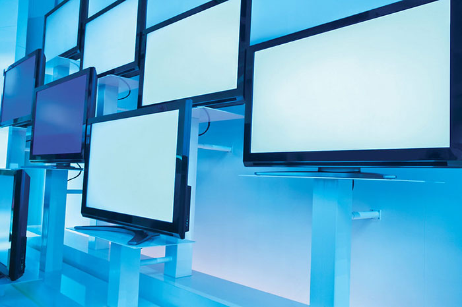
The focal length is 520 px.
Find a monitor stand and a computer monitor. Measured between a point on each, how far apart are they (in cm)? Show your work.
Monitor stand: at (123, 229), depth ~ 277.4 cm
Computer monitor: at (140, 168), depth ~ 258.2 cm
Offset in the image plane ~ 35.0 cm
Depth offset = 277.4 - 258.2 = 19.2 cm
Total distance = sqrt(offset in the image plane**2 + depth offset**2) = sqrt(35.0**2 + 19.2**2) = 39.9 cm
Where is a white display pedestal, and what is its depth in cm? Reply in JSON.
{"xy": [186, 250], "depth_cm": 302.2}
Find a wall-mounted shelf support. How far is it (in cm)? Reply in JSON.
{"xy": [365, 215], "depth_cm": 263.6}
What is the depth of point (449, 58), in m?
2.003
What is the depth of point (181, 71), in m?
3.054
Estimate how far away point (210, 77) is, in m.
2.877
